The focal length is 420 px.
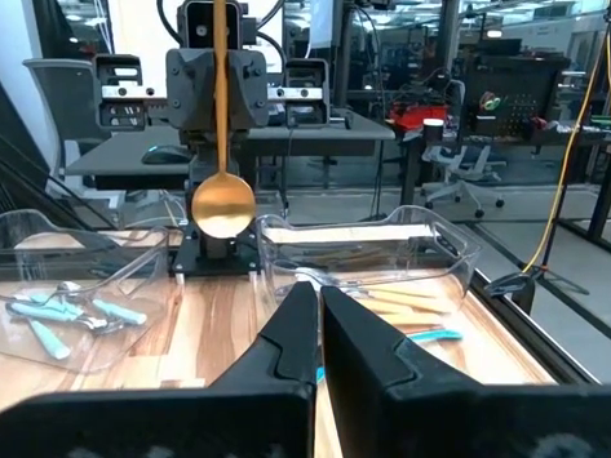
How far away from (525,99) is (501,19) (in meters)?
1.63

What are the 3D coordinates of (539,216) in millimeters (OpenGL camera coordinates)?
(1863, 104, -3399)

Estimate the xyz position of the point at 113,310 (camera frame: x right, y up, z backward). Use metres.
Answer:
(-0.241, -0.102, -0.511)

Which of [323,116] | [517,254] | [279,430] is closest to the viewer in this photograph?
[279,430]

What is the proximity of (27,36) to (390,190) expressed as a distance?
3.02m

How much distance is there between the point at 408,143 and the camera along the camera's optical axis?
2.57m

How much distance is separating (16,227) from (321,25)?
3.020 feet

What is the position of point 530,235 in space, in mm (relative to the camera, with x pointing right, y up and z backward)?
(1634, -46, -3100)

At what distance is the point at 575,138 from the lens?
2250 mm

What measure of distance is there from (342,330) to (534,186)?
159.08 inches

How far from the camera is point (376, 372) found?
0.208 ft

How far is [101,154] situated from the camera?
3.563ft

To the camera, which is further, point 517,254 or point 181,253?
point 517,254

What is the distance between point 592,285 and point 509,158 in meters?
1.41

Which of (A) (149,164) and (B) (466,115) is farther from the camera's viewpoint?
(B) (466,115)

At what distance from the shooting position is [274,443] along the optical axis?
0.04 m

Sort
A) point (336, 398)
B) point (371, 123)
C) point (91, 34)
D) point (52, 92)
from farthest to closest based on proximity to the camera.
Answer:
1. point (91, 34)
2. point (52, 92)
3. point (371, 123)
4. point (336, 398)

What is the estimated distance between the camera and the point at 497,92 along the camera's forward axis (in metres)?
2.11

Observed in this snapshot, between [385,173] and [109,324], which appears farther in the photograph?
[385,173]

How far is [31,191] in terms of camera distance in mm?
558

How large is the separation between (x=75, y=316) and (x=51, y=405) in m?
0.54

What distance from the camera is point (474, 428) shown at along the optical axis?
39 mm

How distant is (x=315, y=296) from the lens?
3.76 inches
